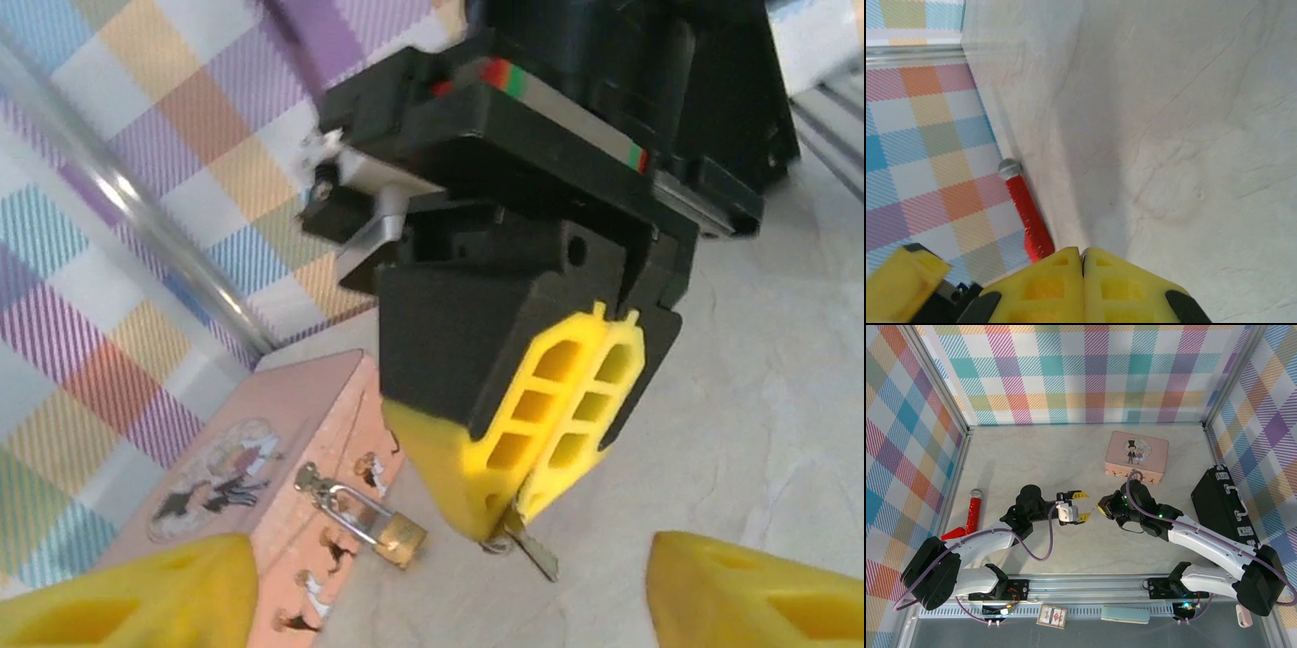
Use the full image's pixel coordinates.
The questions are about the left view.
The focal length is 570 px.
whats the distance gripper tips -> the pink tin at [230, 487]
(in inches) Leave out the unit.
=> 14.2
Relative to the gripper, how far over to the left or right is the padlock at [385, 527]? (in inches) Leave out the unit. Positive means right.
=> -1.6
